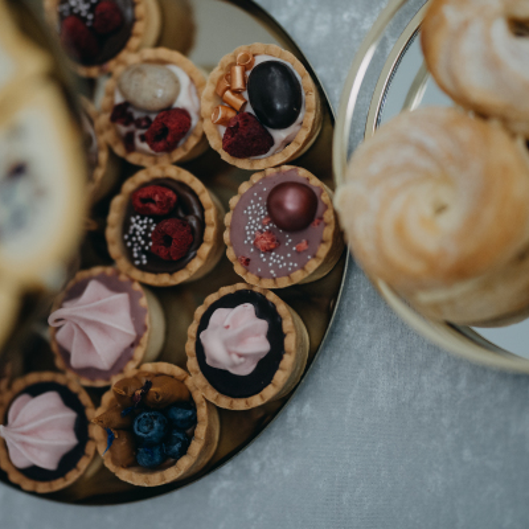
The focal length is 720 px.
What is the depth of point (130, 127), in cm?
32.8
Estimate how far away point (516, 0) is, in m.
0.199
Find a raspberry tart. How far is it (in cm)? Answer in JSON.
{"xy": [164, 228], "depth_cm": 30.9}
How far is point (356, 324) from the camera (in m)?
0.313
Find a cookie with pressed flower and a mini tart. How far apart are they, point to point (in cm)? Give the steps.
Cookie with pressed flower: pixel (9, 188), depth ≈ 18.3 cm
Mini tart: pixel (195, 448), depth ≈ 29.6 cm
Gap in the image plane ≈ 10.2 cm
Depth gap = 29.6 - 18.3 = 11.3 cm
Straight-line distance = √(gap in the image plane² + depth gap²) = √(10.2² + 11.3²) = 15.2 cm
